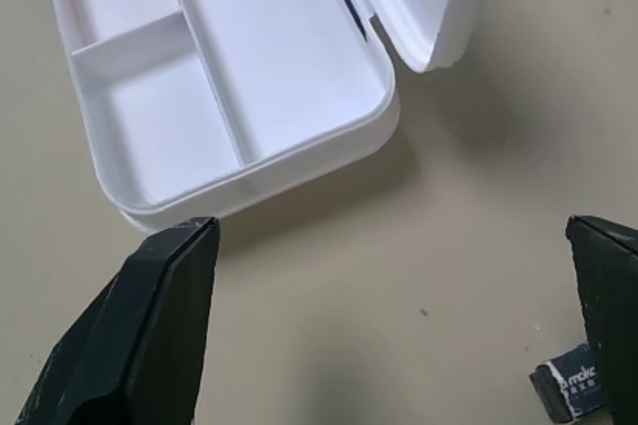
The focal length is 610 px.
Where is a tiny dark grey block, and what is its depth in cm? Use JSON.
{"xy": [570, 387], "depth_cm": 14.7}
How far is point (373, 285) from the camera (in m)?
0.17
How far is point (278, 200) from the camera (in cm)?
18.8
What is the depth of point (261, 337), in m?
0.17
